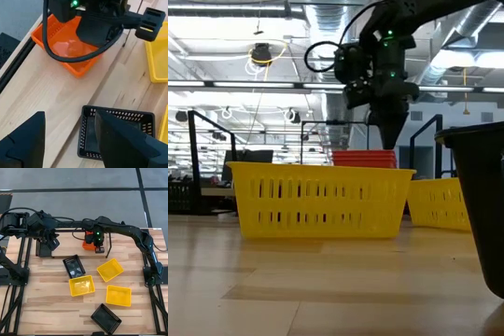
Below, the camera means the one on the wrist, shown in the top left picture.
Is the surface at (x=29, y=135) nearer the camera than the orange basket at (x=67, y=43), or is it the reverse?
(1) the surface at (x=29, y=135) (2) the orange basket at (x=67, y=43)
(1)
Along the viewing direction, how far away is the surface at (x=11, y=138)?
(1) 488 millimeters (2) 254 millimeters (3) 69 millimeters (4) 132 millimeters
(3)
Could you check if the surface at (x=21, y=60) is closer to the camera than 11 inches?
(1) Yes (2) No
(2)
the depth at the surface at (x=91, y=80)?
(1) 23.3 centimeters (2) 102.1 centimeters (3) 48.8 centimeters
(3)
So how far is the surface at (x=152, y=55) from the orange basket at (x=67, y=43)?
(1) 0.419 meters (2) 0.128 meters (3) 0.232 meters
(3)
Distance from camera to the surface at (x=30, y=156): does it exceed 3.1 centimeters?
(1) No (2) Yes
(2)
